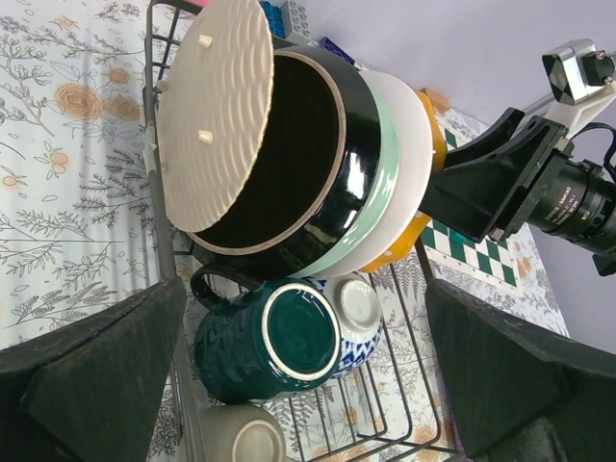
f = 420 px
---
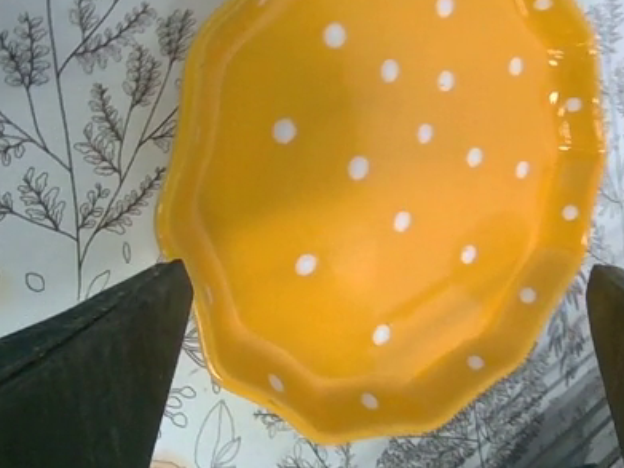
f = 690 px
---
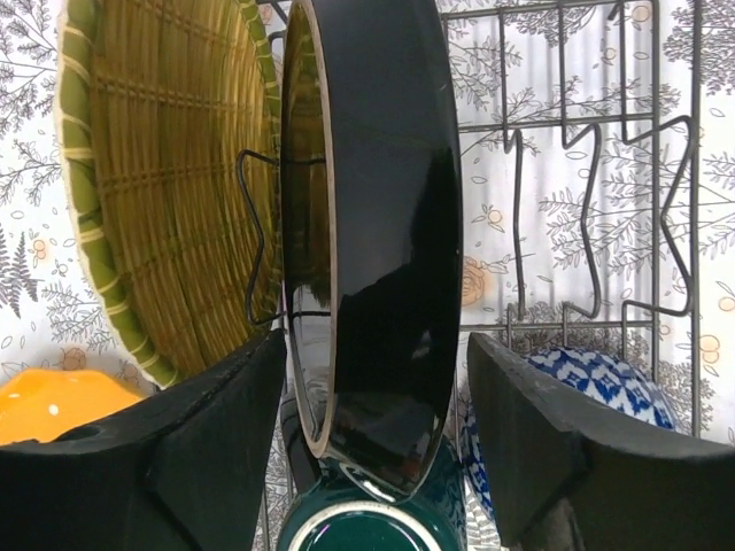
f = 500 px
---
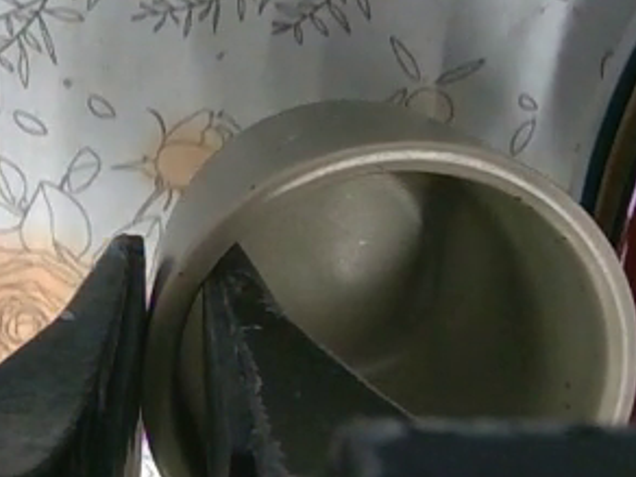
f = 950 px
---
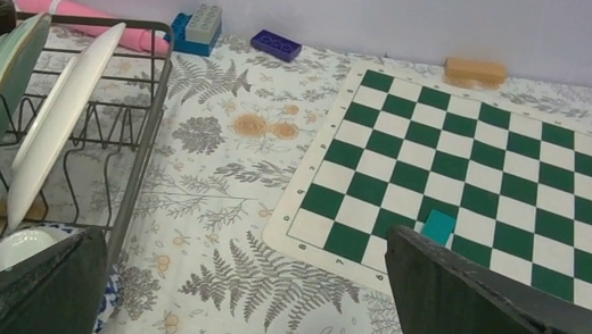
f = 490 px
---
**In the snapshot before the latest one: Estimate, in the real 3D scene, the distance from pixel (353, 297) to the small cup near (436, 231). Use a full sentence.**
The Euclidean distance from pixel (353, 297) to the small cup near (436, 231) measures 1.9 cm.

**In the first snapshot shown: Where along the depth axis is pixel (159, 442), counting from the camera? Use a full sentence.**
Along the camera's viewing axis, pixel (159, 442) is 31.3 cm out.

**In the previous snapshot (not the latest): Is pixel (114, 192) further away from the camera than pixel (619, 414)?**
yes

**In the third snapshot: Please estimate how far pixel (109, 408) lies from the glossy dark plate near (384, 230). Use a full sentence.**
As the crow flies, pixel (109, 408) to the glossy dark plate near (384, 230) is 30.5 cm.

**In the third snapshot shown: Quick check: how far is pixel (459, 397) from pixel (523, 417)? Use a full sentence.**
Between pixel (459, 397) and pixel (523, 417), the distance is 20.8 cm.

